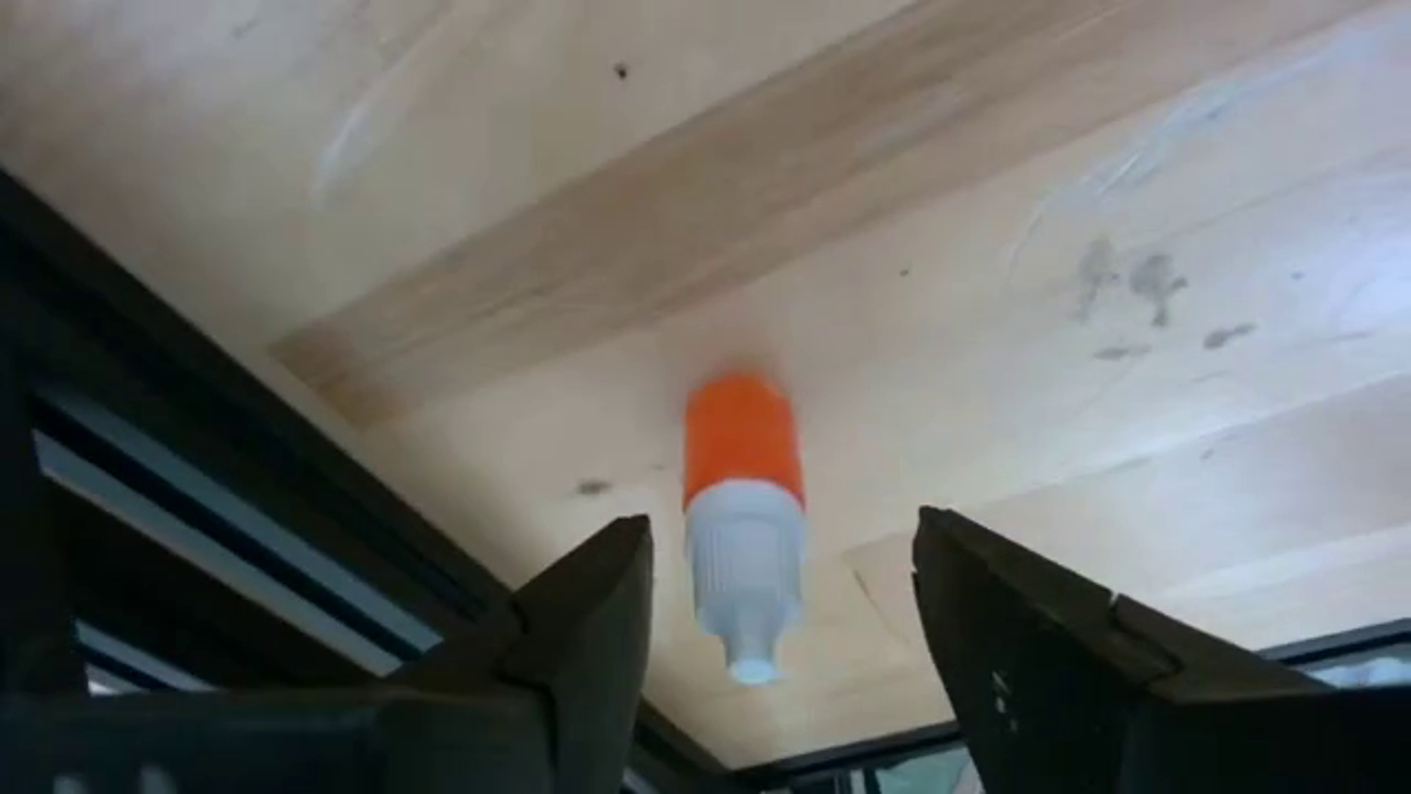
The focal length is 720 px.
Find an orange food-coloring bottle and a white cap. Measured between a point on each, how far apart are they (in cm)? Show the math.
Orange food-coloring bottle: pixel (741, 440), depth ≈ 11.1 cm
White cap: pixel (746, 510), depth ≈ 10.3 cm
Offset across the image ≈ 1.0 cm
Depth offset = 11.1 − 10.3 = 0.8 cm
Straight-line distance = √(offset across the image² + depth offset²) = √(1.0² + 0.8²) = 1.3 cm
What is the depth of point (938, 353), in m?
0.118
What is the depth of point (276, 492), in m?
0.121
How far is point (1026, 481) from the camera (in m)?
0.140
